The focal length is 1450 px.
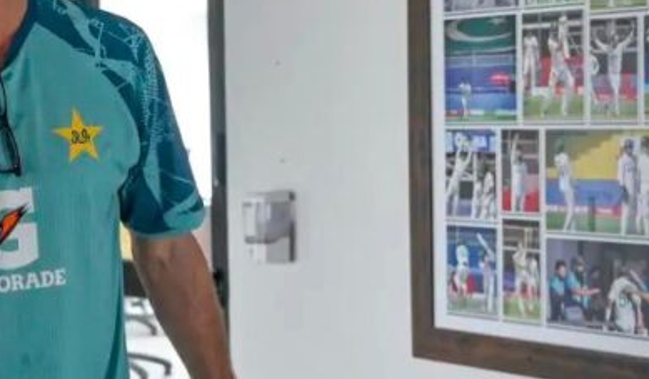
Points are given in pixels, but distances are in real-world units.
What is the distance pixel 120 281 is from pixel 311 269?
3.22 ft

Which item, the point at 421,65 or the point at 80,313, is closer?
the point at 80,313

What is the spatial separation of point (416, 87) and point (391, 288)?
355 mm

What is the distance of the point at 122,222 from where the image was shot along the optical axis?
5.89 feet

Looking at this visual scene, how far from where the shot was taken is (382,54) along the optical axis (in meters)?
2.50

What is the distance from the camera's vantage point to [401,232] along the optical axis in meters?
2.50

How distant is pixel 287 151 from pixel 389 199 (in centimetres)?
30

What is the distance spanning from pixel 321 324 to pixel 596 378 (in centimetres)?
65

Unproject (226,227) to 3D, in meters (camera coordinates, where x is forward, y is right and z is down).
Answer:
(2.94, -0.20, 0.08)

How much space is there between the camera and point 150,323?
550 cm

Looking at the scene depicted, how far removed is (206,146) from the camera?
3093 mm

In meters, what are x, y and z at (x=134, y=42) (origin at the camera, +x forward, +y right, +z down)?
(1.74, -0.23, -0.18)

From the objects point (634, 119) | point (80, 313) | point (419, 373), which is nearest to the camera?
point (80, 313)

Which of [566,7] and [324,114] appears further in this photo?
[324,114]

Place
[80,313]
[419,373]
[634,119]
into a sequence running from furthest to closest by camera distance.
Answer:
[419,373] → [634,119] → [80,313]

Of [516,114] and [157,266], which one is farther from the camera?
[516,114]

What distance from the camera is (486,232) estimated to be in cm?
233

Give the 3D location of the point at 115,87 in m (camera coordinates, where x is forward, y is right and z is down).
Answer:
(1.70, -0.25, -0.12)

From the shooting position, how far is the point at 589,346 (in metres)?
2.18

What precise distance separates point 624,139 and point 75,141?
854 mm

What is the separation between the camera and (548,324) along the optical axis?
2235 mm

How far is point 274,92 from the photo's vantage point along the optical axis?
2761 mm

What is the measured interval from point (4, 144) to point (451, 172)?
0.96 metres
